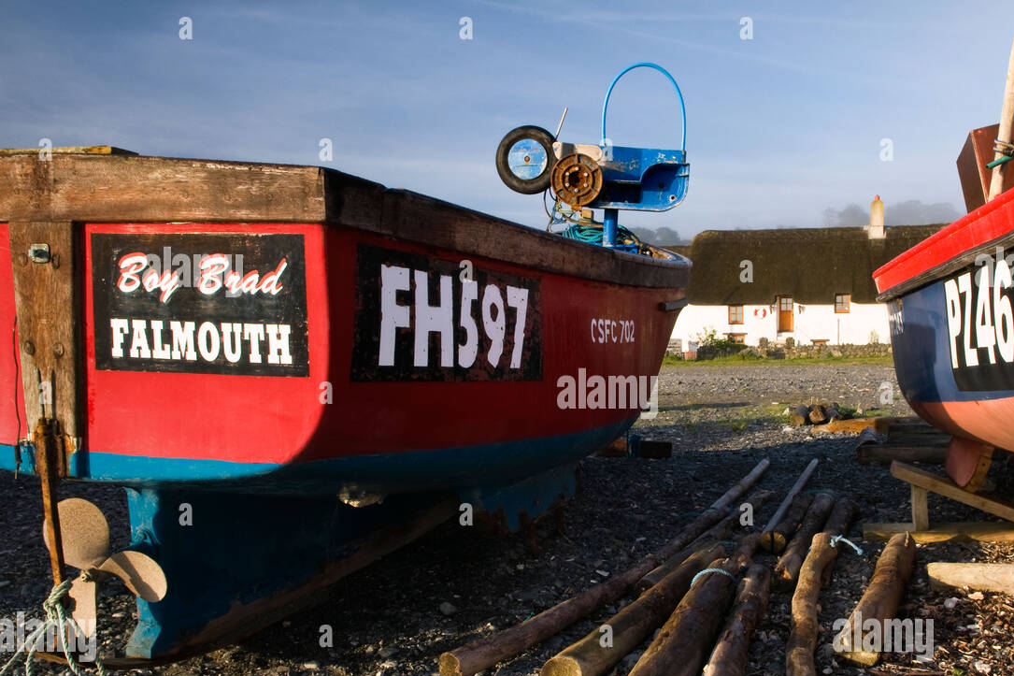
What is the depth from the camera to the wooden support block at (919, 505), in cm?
512.5
